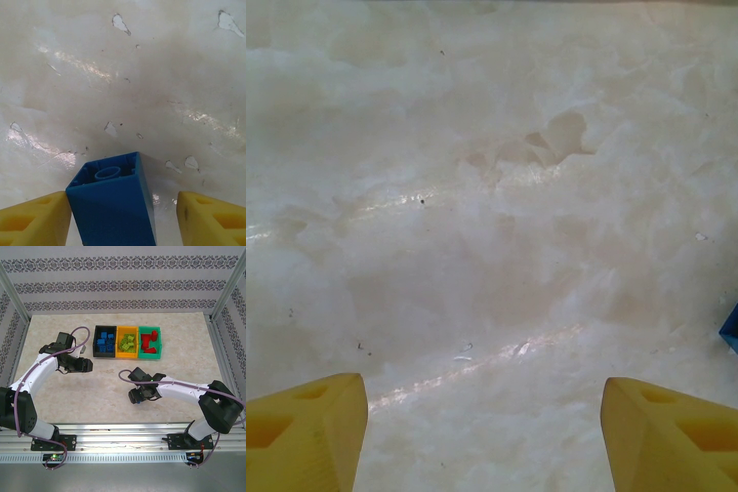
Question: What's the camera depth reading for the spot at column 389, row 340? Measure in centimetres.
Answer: 20.6

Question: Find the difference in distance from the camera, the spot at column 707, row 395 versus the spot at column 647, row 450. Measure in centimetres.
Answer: 23.2

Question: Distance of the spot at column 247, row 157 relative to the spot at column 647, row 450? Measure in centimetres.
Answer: 18.4

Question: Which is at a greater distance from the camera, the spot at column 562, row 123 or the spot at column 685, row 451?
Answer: spot at column 562, row 123

